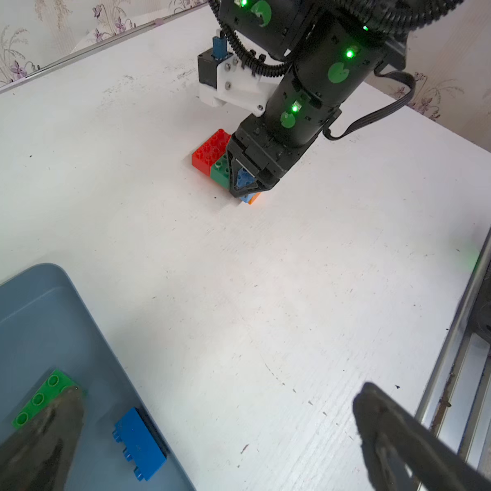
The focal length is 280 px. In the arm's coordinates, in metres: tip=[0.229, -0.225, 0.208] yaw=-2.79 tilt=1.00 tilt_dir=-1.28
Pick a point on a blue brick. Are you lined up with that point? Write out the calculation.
Blue brick: at (139, 444)
Going straight down, the gripper lands at: (203, 408)
Gap right in the image ≈ -0.053 m
Gap up in the image ≈ -0.024 m
Image right, in the arm's axes = (cos(yaw), sin(yaw)) = (cos(-2.79), sin(-2.79)) = (-0.939, -0.344)
Image up, in the arm's axes = (-sin(yaw), cos(yaw)) = (0.344, -0.939)
Move = gap right × image right + gap up × image up = -0.053 × (-0.939, -0.344) + (-0.024) × (0.344, -0.939) = (0.042, 0.041) m
New position = tip + move = (0.229, -0.225) + (0.042, 0.041) = (0.271, -0.184) m
Distance to move = √(0.042² + 0.041²) = 0.059 m
Lined up (within 0.02 m)? 0.059 ≥ 0.02, so no
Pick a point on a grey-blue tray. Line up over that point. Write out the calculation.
Grey-blue tray: at (4, 305)
Going straight down, the gripper lands at: (203, 408)
Gap right in the image ≈ -0.207 m
Gap up in the image ≈ 0.086 m
Image right, in the arm's axes = (cos(yaw), sin(yaw)) = (cos(-2.79), sin(-2.79)) = (-0.939, -0.344)
Image up, in the arm's axes = (-sin(yaw), cos(yaw)) = (0.344, -0.939)
Move = gap right × image right + gap up × image up = -0.207 × (-0.939, -0.344) + 0.086 × (0.344, -0.939) = (0.224, -0.010) m
New position = tip + move = (0.229, -0.225) + (0.224, -0.010) = (0.453, -0.235) m
Distance to move = √(0.224² + (-0.010)²) = 0.224 m
Lined up to begin with (within 0.02 m)? 0.224 ≥ 0.02, so no
